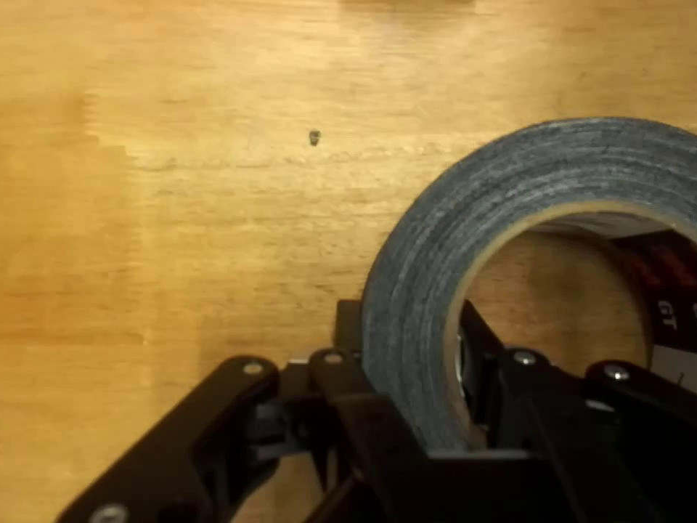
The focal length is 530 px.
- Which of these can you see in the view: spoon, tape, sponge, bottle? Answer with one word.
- Tape
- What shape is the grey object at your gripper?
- A round ring
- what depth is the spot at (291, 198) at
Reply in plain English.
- 199 mm, roughly.
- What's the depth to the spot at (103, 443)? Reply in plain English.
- Close to 196 mm.
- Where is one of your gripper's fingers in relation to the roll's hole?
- One of your gripper's fingers is in the hole of the roll.
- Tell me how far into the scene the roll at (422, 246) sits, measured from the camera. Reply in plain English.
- Roughly 140 mm.
